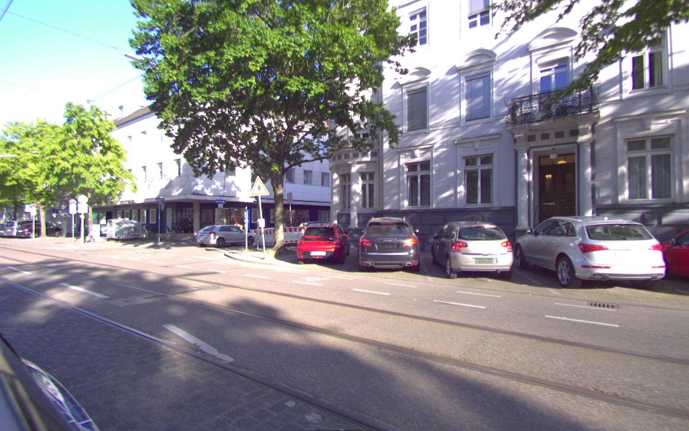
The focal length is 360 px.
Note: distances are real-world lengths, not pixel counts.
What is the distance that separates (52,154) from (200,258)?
55.6 feet

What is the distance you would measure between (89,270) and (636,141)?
64.6 ft

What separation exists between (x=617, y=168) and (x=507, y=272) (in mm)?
7050

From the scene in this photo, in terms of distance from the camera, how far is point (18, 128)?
36.6m

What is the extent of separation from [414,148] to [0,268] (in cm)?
1765

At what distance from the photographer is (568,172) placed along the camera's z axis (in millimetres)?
15111

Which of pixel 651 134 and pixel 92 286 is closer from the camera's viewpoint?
pixel 92 286

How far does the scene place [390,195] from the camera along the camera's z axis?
1798 centimetres

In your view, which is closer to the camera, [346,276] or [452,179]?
[346,276]

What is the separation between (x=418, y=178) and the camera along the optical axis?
17.2m

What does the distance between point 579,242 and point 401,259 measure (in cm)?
441

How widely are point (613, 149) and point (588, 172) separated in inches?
44.0

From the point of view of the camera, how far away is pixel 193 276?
11.3 m

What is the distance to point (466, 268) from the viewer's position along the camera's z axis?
30.6 ft

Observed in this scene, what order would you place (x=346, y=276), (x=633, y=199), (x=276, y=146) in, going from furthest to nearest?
(x=276, y=146) → (x=633, y=199) → (x=346, y=276)

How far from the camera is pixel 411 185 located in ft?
60.0

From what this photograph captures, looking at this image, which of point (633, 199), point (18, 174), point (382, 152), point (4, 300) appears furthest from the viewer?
point (18, 174)

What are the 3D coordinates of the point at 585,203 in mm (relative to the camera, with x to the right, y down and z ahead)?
(8775, -387, 12753)

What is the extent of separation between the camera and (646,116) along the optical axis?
1200 cm

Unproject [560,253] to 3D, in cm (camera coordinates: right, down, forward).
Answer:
(545, 94, 882)

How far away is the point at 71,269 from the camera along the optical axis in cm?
1330

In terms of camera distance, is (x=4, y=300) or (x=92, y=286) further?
(x=92, y=286)

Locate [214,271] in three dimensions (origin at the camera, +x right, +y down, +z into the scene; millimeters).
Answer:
(-4476, 2003, 12890)
